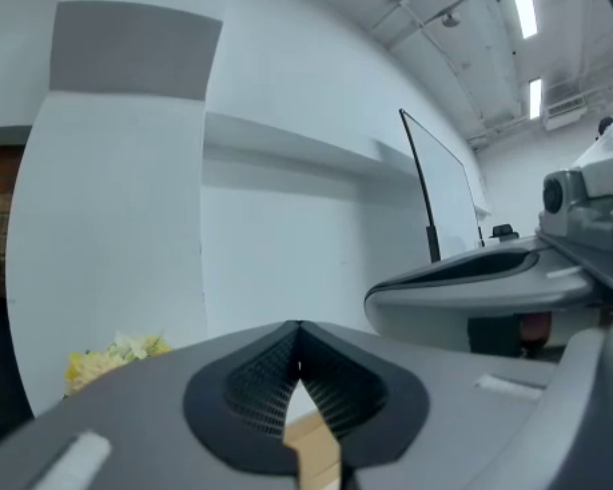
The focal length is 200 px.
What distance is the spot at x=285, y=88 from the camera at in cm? 57.7 cm.
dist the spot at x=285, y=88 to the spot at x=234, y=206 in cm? 45.2 cm.
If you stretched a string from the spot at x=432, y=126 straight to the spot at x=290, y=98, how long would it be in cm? 179.5 cm.
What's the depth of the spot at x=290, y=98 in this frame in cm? 58.6 cm.
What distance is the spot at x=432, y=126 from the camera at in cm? 162.1 cm.
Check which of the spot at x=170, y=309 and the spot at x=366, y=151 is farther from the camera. The spot at x=366, y=151.
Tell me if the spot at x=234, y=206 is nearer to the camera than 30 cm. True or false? False.
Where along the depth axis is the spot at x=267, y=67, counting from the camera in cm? 54.4 cm.
